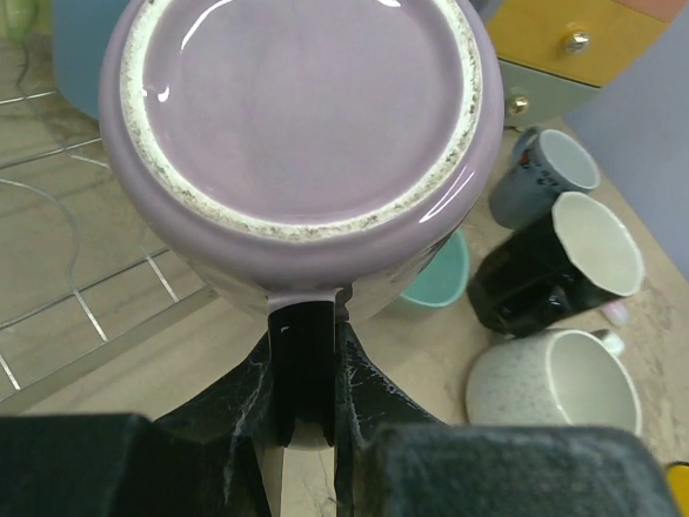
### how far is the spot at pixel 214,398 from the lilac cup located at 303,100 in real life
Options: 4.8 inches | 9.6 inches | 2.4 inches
2.4 inches

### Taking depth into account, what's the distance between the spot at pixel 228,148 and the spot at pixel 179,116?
0.5 inches

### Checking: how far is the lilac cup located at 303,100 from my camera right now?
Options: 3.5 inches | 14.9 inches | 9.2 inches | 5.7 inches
3.5 inches

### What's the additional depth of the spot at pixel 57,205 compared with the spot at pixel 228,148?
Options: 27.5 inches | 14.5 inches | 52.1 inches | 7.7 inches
7.7 inches

